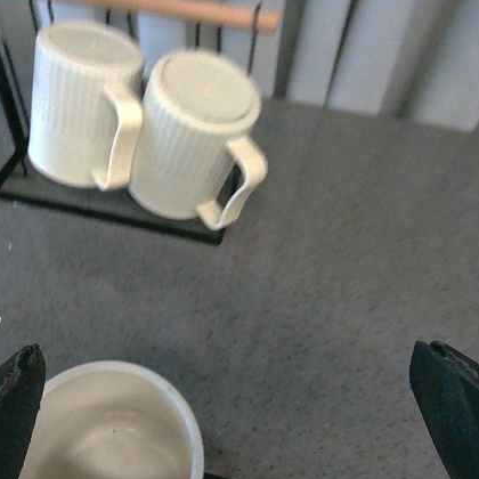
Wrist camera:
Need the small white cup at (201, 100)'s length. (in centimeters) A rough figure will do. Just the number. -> 12
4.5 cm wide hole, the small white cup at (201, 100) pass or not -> Nope
